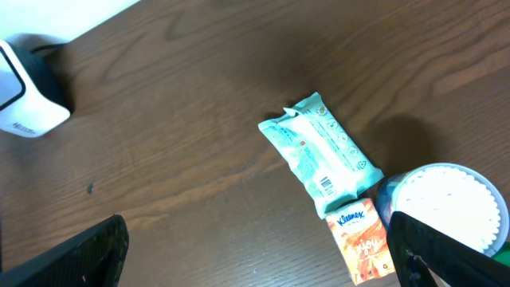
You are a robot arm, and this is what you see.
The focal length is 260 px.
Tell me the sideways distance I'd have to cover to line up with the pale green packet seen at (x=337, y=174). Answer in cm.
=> right: 9.5 cm
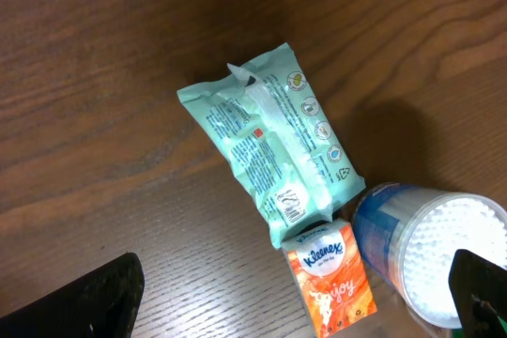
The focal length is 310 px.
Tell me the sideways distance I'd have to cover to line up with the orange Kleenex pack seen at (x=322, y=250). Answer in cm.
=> right: 2.2 cm
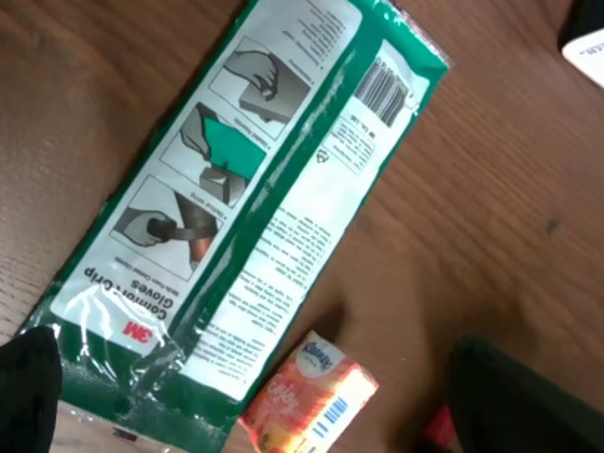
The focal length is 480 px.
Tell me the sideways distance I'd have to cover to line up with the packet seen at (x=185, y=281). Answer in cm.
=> left: 3.9 cm
